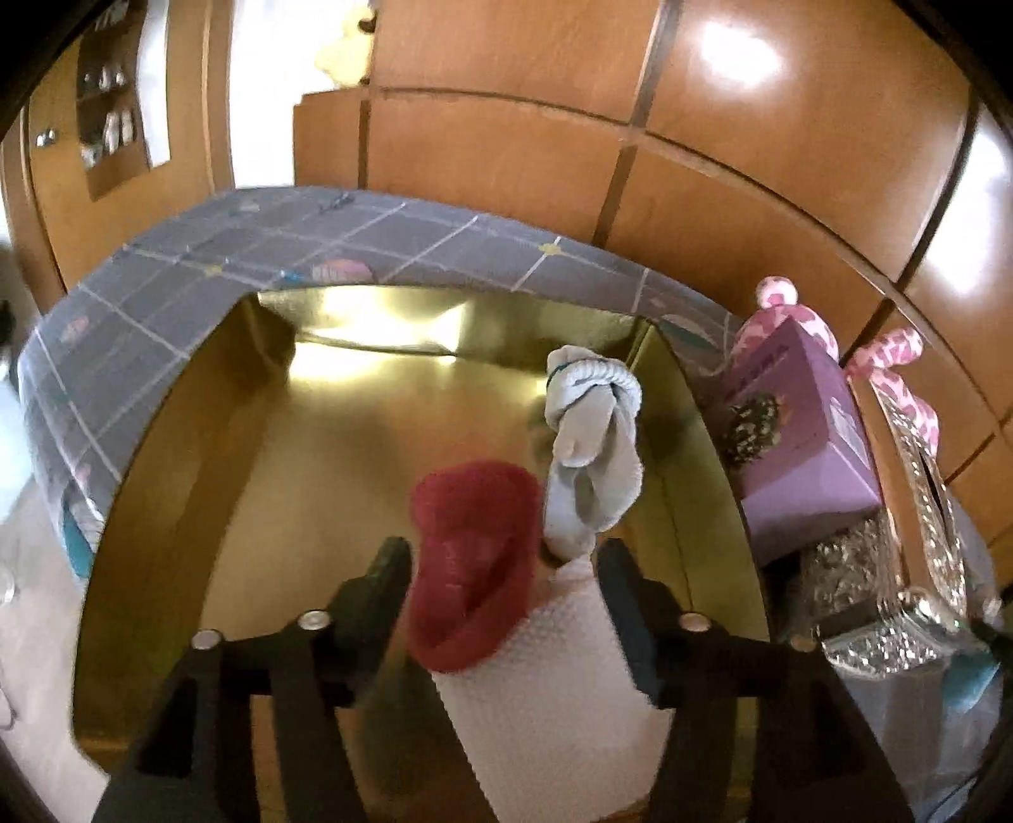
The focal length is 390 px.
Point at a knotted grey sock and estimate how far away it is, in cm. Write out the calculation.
Position in the image: (592, 450)
Endpoints: (551, 453), (638, 454)
Apparent span = √((638 - 551)² + (454 - 453)²) = 87 px
Physical span ≈ 4.0 cm
Depth = focal length × physical span / apparent span = 390 × 4.0 / 87 = 17.9 cm
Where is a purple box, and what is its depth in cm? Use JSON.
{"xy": [798, 437], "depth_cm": 13.8}
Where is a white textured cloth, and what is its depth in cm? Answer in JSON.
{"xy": [551, 684], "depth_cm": 13.1}
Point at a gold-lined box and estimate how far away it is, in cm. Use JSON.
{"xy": [190, 444], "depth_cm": 16.4}
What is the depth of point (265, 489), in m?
0.178
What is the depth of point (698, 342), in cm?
32.6
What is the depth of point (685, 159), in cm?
31.8
